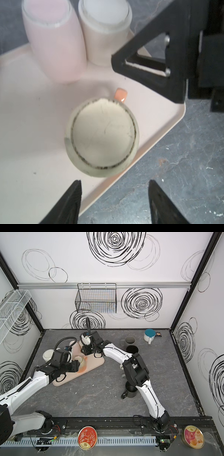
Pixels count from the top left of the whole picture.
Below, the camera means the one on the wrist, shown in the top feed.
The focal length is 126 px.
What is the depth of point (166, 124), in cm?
24.7
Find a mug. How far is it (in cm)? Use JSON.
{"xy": [102, 136], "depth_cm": 12.8}
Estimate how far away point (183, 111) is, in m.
0.258
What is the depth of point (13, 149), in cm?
19.2
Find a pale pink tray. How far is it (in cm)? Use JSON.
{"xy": [14, 120], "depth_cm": 20.3}
